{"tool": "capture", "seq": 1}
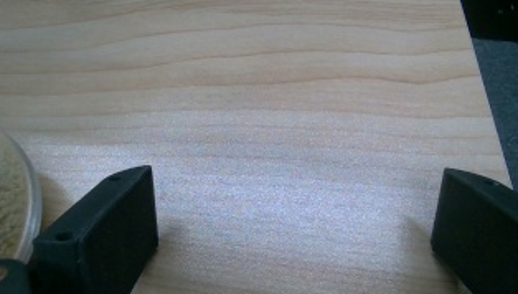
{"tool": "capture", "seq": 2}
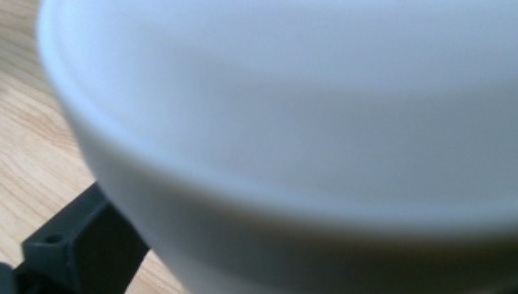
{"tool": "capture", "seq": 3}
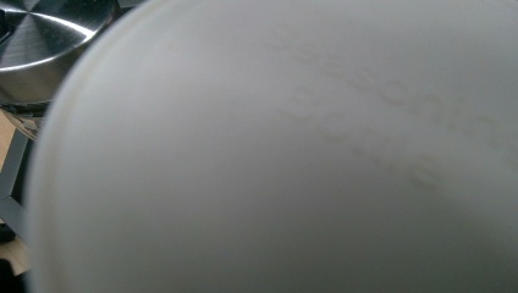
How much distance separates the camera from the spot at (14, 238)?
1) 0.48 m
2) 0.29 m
2
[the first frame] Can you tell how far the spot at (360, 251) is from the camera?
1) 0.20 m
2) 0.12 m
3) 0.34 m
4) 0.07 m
2
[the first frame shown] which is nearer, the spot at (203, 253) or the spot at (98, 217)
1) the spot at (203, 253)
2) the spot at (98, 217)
2
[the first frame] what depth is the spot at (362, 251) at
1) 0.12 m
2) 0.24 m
1
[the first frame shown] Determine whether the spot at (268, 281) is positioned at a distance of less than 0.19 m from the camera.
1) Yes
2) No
1
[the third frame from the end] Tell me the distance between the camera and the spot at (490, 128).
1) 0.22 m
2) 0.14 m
2
